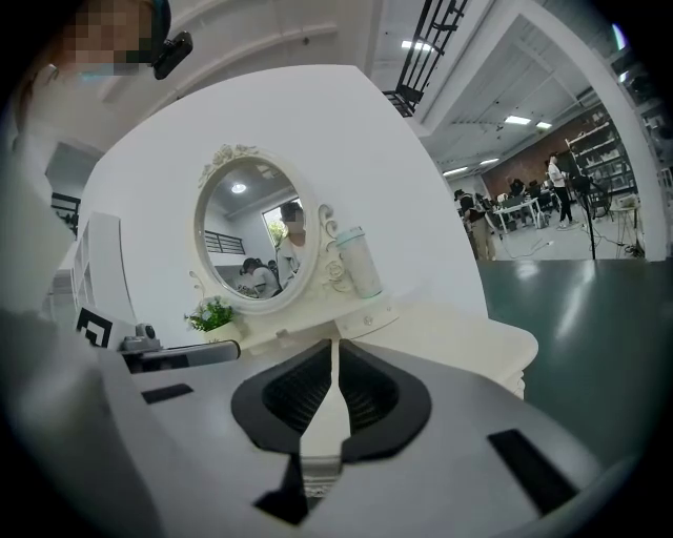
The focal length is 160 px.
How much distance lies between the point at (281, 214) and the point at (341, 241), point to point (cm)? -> 28.5 cm
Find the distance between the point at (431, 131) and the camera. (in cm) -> Around 194.9 cm.
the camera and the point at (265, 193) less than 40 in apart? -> Yep.
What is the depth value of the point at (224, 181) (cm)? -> The point at (224, 181) sits about 55.0 cm away.
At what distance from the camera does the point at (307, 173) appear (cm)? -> The camera is 52.4 cm from the point at (307, 173).
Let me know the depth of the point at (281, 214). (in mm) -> That's 552 mm.
